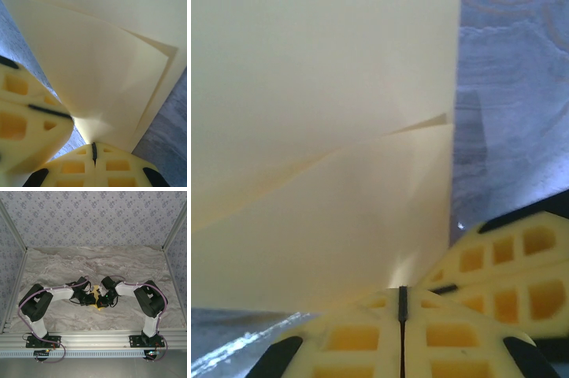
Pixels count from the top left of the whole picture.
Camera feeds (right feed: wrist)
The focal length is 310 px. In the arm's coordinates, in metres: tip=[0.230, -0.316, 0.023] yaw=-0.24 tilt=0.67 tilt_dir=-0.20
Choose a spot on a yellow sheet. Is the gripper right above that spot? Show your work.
Yellow sheet: pixel (299, 157)
Spot straight below the gripper: (378, 283)
Gap right in the image: about -0.021 m
Gap up in the image: about 0.047 m
Image right, in the arm's axes = (cos(yaw), sin(yaw)) = (cos(-0.24), sin(-0.24)) = (0.971, -0.238)
Image up, in the arm's axes = (-sin(yaw), cos(yaw)) = (0.238, 0.971)
Move = gap right * image right + gap up * image up = -0.021 * (0.971, -0.238) + 0.047 * (0.238, 0.971) = (-0.009, 0.051) m
New position = tip + move = (0.230, -0.316) + (-0.009, 0.051) = (0.221, -0.265) m
Length of the move = sqrt((-0.009)^2 + 0.051^2) = 0.052 m
Lined up (within 0.02 m)? 0.052 >= 0.02, so no
